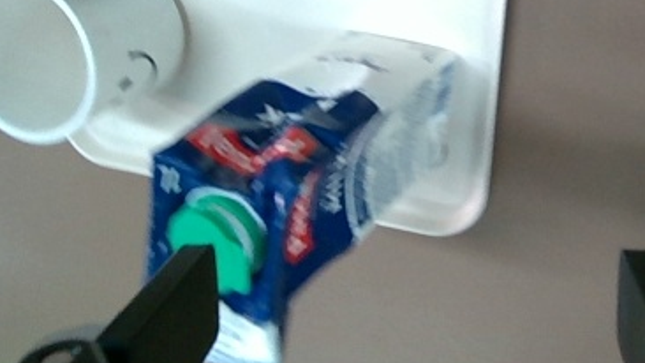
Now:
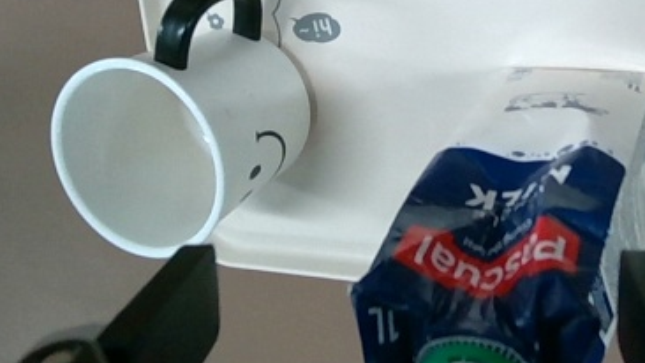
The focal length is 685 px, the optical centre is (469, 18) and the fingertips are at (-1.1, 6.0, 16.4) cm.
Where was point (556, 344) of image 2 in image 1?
[272, 200]
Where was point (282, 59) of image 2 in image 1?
out of view
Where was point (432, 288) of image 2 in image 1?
[210, 162]
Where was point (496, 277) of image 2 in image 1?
[257, 163]
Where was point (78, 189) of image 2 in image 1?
out of view
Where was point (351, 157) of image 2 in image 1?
[212, 86]
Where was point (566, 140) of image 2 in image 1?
[345, 85]
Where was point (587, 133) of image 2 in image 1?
[361, 82]
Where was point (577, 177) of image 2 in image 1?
[338, 109]
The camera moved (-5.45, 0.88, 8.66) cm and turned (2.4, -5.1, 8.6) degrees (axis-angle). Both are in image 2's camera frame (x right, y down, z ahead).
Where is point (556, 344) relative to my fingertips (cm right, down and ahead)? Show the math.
In image 1: (272, 200)
Lens distortion: small
Corrected for the turn = (272, 200) rotated by (-2.4, 5.1, -8.6) degrees = (365, 250)
Shift in x = 365 - 556 = -191 px
Pixels from centre = 365 - 469 = -104 px
Depth = (focal length * move right - pixels from centre * move ahead) / shift = (685 * (-5.45) - (-104) * 8.66) / (-191) = (-3733.25 - (-900.64)) / (-191) = -2832.61 / (-191) = 14.8 cm
Right of the camera = (x - centre x) * depth / focal length = (556 - 469) * 14.8 / 685 = 1.9 cm
Down from the camera = (y - centre y) * depth / focal length = (344 - 18) * 14.8 / 685 = 7.0 cm
Offset = (right, down, depth) - fingertips = (1.9, 7.0, 14.8) - (-1.1, 6.0, 16.4) = (3.0, 1.0, -1.6) cm
Would the fingertips close on that exact spot? maybe
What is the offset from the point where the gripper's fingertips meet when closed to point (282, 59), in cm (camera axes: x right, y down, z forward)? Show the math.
In image 1: out of view, so can't triangulate
Depth by eye ≈ 36.3 cm
Right of the camera = (x - centre x) * depth / focal length = (282 - 469) * 36.3 / 685 = -9.9 cm
Down from the camera = (y - centre y) * depth / focal length = (59 - 18) * 36.3 / 685 = 2.2 cm
Offset = (right, down, depth) - fingertips = (-9.9, 2.2, 36.3) - (-1.1, 6.0, 16.4) = (-8.8, -3.8, 19.9) cm
Would the fingertips close on that exact spot? no
